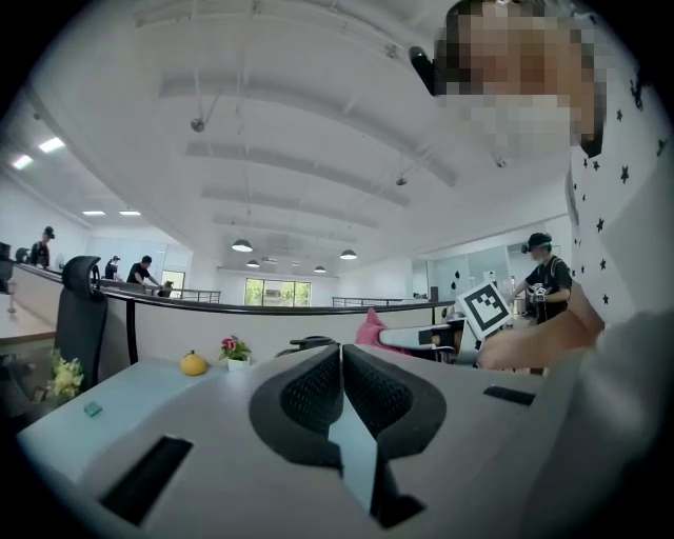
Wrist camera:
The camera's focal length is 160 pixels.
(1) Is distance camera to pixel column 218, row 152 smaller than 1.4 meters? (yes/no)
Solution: no
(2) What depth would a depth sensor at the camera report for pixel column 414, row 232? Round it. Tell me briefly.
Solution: 4.2 meters.
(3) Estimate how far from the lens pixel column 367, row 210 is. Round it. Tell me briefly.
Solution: I'd say 4.7 meters.
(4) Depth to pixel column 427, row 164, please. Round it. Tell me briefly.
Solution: The camera is 2.6 meters from pixel column 427, row 164.
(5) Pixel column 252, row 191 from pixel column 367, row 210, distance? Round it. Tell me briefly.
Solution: About 3.4 meters.
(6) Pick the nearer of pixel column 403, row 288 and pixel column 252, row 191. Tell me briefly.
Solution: Pixel column 252, row 191 is closest.
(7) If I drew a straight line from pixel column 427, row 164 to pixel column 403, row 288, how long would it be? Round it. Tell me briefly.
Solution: They're about 3.3 meters apart.
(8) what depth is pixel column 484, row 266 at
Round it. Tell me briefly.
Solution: I'd say 3.7 meters.
